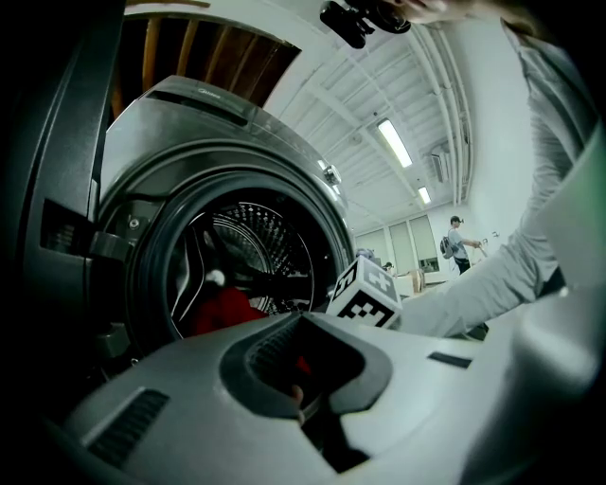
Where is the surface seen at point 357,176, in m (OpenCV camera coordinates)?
(1.280, -1.490, 2.954)

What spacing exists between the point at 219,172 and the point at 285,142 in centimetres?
17.5

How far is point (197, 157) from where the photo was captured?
0.146 m

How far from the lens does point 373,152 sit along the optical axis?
2.261 meters

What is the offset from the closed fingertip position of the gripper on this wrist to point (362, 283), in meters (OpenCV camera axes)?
(0.054, -0.011, 0.026)

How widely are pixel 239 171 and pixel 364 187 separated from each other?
375.3cm

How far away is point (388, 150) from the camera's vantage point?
208.9 cm

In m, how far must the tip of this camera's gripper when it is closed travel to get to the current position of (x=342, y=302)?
0.049

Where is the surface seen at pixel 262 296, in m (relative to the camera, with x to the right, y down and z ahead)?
(-0.180, 0.258, 0.634)

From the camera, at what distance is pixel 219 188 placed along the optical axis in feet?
0.554

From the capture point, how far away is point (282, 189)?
0.252 m

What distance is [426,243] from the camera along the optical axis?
13.204ft

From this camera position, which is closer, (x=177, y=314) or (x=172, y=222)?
(x=172, y=222)

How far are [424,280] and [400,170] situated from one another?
3707 millimetres

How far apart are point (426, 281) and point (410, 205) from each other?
2.663 metres

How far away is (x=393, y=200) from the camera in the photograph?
375.2 cm

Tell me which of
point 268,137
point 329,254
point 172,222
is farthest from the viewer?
point 329,254

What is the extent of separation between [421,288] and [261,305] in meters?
4.692

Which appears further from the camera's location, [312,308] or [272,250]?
[272,250]

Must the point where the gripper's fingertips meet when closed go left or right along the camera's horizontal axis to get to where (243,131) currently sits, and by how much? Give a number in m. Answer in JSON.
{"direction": "left", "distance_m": 0.106}

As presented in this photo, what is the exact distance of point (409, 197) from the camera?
350.8 cm

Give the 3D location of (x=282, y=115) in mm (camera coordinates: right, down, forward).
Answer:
(-231, -1601, 1438)

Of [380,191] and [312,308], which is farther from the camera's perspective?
[380,191]

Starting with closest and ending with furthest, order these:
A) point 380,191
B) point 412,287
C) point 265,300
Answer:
1. point 265,300
2. point 412,287
3. point 380,191

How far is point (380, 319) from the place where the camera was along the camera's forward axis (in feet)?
0.434

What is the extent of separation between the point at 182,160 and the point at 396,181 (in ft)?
13.143

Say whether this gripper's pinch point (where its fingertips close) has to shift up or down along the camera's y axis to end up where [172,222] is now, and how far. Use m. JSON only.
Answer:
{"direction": "up", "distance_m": 0.075}
